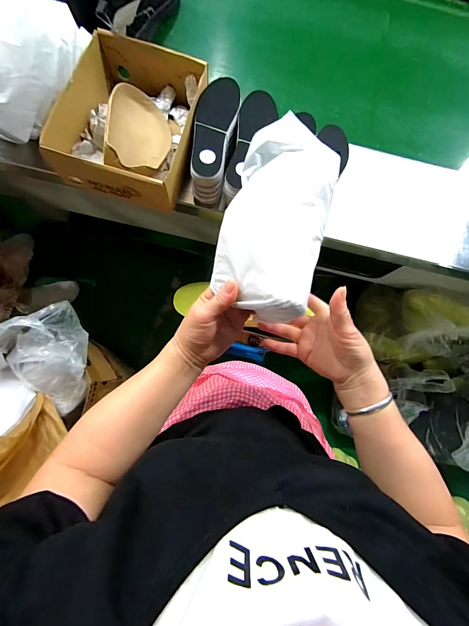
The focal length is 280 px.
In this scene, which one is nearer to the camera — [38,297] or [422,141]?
[422,141]

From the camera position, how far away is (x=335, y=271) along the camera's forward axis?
119.7cm

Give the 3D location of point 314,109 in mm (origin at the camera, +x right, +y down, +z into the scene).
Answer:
(186, -472, 643)

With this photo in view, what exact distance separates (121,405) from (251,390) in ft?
0.59

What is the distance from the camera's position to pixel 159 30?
641mm

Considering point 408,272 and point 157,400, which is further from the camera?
point 408,272

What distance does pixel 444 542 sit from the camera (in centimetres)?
20.1

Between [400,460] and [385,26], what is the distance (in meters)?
1.05

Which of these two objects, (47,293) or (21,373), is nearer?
(21,373)

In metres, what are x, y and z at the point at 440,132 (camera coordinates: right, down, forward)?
(0.516, -0.452, 0.693)

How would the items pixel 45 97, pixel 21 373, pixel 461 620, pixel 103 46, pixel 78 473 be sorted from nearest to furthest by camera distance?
1. pixel 461 620
2. pixel 78 473
3. pixel 45 97
4. pixel 103 46
5. pixel 21 373

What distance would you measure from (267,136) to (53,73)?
39.7 cm

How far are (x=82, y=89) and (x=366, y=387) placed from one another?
0.69 metres

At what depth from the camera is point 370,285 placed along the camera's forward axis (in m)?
1.22

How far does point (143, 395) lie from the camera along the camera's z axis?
0.30 meters

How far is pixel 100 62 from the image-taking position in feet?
1.76

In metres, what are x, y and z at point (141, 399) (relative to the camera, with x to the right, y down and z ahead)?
(-0.102, 0.095, 0.302)

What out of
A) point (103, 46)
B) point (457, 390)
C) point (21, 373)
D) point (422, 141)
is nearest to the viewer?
point (103, 46)

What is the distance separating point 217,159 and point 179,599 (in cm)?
53.5

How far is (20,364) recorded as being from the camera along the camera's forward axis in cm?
76.9

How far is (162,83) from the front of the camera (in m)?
0.56

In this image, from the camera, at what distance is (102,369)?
827 mm

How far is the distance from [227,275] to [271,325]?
4.08 inches
